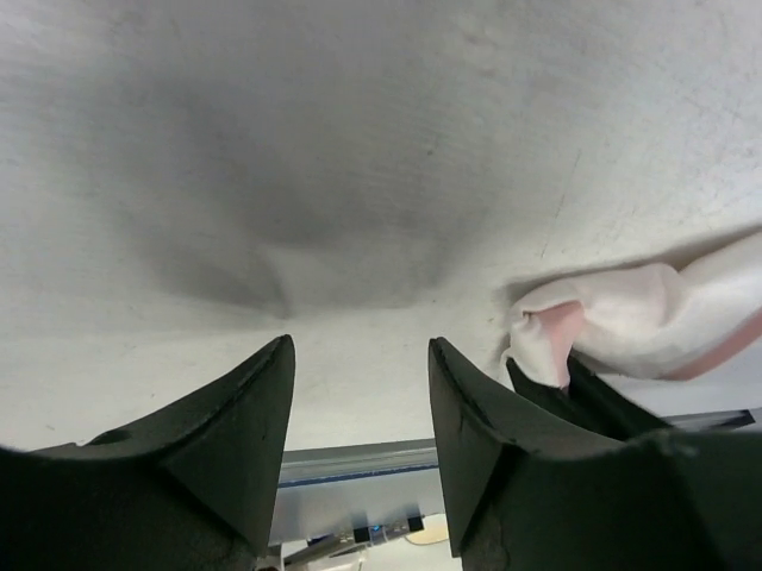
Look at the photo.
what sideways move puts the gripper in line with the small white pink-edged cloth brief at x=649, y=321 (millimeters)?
I'd say 108 mm to the right.
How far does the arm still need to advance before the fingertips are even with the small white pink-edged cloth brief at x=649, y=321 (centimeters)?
About 2.4 cm.
